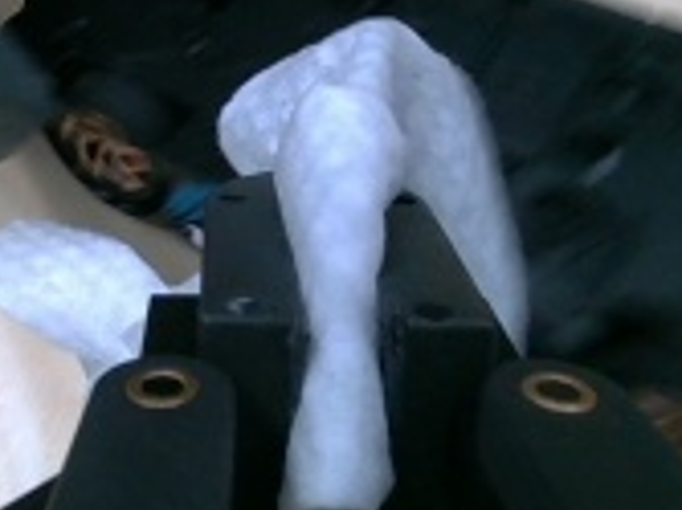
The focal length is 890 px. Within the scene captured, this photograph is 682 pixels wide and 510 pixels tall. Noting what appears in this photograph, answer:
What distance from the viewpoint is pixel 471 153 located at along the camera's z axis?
0.106 m

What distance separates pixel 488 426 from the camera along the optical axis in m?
0.068

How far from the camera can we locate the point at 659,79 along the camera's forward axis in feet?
0.449

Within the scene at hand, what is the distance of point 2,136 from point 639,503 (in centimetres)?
9.2

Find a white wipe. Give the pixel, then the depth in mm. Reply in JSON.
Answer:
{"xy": [357, 222], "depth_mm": 84}

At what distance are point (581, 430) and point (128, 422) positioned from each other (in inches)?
1.26

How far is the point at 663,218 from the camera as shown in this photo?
0.125m

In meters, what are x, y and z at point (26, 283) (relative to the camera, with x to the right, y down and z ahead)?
(-0.035, 0.003, 0.097)

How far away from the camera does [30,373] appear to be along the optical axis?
0.491 ft

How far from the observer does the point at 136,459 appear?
60 millimetres

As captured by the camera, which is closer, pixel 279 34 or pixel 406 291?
pixel 406 291

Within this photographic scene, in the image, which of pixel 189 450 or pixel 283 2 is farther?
pixel 283 2

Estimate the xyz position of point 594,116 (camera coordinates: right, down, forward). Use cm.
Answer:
(3.6, -2.0, 13.4)

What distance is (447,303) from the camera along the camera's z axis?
7.6cm

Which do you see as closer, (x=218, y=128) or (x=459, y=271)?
(x=459, y=271)

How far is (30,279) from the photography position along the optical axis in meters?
0.096

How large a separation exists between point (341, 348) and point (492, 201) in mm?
36

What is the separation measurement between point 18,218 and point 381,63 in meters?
0.095
